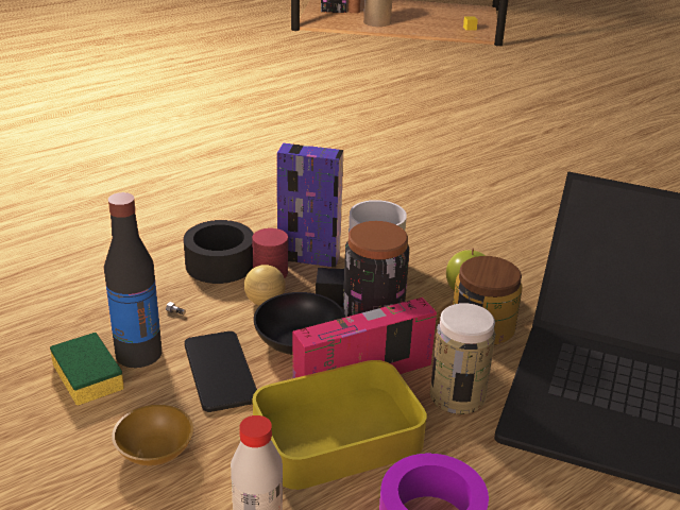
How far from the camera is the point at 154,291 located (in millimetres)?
1114

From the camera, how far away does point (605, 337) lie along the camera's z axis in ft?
3.941

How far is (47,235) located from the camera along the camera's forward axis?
1416 mm

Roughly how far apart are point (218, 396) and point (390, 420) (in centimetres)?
21.3

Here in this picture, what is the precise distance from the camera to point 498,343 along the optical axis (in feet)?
3.944

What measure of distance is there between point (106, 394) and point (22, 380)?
0.371 ft

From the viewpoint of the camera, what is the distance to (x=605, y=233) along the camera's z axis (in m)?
1.203

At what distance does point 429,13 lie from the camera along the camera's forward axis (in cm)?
245.8

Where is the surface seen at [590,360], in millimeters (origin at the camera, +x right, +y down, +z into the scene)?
(330, 139, 1166)

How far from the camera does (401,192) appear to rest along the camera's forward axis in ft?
5.166

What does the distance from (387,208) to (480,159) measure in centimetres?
41.6

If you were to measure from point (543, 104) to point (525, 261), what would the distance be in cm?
66.7

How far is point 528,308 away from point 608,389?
0.201m

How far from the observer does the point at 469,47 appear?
2.251 m

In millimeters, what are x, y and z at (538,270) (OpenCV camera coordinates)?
(307, 24, 1373)

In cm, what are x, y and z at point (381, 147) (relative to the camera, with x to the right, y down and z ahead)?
(8.2, -21.0, 173.3)

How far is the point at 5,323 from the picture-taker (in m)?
1.219
